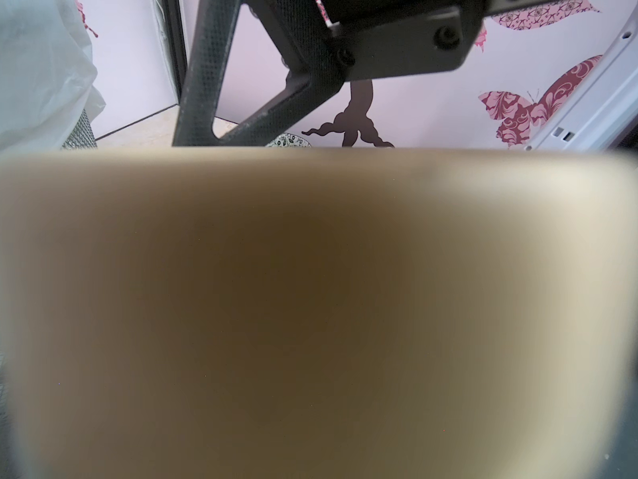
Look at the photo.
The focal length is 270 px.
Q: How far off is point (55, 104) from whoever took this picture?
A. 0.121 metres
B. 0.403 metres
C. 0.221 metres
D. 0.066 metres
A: A. 0.121 metres
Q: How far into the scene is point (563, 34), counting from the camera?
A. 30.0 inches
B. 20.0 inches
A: B. 20.0 inches
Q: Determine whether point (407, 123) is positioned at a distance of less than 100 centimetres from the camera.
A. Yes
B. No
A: A. Yes
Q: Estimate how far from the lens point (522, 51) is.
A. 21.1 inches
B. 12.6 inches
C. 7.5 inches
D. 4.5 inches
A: A. 21.1 inches
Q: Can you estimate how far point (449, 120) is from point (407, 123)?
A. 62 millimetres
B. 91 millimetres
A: B. 91 millimetres
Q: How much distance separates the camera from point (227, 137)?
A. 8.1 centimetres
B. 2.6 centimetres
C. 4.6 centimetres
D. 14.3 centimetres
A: A. 8.1 centimetres
